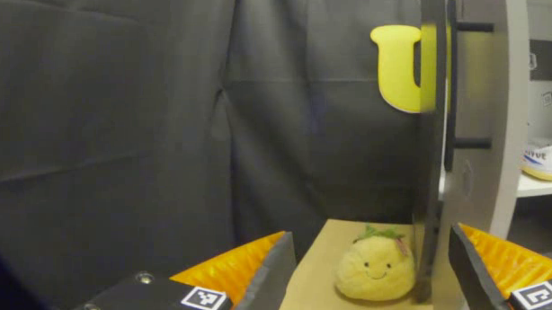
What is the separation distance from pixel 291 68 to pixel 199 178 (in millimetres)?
523

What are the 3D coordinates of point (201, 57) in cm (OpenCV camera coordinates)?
(-26.7, -34.6, 90.1)

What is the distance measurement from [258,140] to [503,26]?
3.065 feet

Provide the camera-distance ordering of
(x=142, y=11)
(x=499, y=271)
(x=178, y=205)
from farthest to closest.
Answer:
1. (x=178, y=205)
2. (x=142, y=11)
3. (x=499, y=271)

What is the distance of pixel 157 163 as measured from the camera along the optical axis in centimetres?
80.1

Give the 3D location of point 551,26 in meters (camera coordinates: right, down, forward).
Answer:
(0.697, -0.350, 0.408)

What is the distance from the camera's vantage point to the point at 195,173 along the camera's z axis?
0.930 meters

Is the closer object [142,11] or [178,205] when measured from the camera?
[142,11]

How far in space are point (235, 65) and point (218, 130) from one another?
0.893ft

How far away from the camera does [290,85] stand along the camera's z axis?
3.085ft

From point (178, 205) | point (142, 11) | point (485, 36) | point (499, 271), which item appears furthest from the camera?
point (178, 205)

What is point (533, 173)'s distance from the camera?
38.5cm

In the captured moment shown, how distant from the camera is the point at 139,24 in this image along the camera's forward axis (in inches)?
26.06

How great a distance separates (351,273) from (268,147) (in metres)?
0.569

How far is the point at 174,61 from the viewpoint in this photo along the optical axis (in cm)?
80.5

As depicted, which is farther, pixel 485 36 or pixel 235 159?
pixel 235 159

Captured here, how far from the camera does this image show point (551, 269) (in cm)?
6.7

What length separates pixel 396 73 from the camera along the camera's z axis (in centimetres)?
79.5

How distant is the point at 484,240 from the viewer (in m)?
0.111

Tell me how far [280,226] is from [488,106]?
1019mm

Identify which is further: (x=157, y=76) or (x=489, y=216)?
(x=157, y=76)

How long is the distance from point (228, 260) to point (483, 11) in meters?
0.274

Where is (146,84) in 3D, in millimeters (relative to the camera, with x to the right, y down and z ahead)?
(-376, -194, 734)
